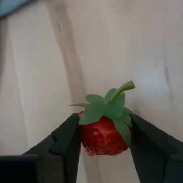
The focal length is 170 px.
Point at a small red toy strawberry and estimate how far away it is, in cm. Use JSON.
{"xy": [101, 136], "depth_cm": 8.8}
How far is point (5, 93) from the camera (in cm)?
17.2
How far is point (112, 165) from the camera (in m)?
0.14
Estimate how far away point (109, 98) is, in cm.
10.4
